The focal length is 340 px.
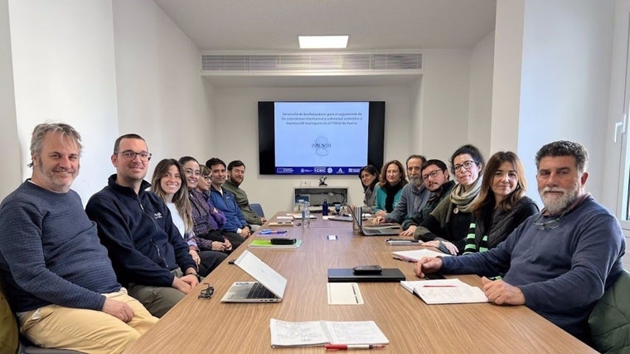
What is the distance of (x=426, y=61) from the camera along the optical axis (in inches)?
196

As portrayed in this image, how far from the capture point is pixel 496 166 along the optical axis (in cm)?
194

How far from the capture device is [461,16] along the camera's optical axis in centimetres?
391

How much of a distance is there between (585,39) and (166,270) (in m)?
3.44

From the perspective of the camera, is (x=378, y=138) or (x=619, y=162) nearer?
(x=619, y=162)

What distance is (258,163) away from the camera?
5.87 metres

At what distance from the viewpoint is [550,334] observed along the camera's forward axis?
101 centimetres

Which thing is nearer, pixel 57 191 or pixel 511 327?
pixel 511 327

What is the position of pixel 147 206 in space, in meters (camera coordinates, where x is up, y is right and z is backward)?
(-0.19, -1.04, -2.12)

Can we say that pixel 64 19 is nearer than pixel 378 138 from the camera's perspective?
Yes

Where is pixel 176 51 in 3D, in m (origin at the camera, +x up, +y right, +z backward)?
(1.53, -1.70, -4.16)

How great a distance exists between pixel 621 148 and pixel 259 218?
3.67 m

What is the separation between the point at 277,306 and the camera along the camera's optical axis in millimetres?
1215

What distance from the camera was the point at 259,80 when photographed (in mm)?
5340

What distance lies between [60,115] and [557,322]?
270 cm

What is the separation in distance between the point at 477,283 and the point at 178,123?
3.84 metres

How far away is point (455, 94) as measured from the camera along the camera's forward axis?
5062 mm

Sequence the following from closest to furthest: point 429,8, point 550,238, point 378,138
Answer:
1. point 550,238
2. point 429,8
3. point 378,138

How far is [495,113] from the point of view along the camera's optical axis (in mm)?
3012

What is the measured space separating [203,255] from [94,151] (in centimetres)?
114

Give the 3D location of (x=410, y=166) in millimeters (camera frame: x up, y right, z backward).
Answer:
(114, 1016, -3605)

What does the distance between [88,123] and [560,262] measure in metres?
2.75

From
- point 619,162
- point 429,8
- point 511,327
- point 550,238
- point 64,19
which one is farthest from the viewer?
point 429,8
